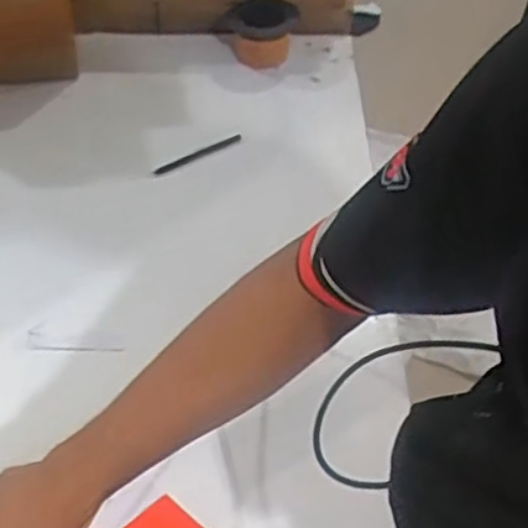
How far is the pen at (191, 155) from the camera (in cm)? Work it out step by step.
Edges: (152, 174), (241, 136)
Physical size parallel to the image plane: about 13.0 cm
Apparent size = sqrt((241 - 152)^2 + (174 - 136)^2) = 97 px
Focal length: about 760 px
Depth = focal length * physical size / apparent size = 760 * 13.0 / 97 = 101.9 cm
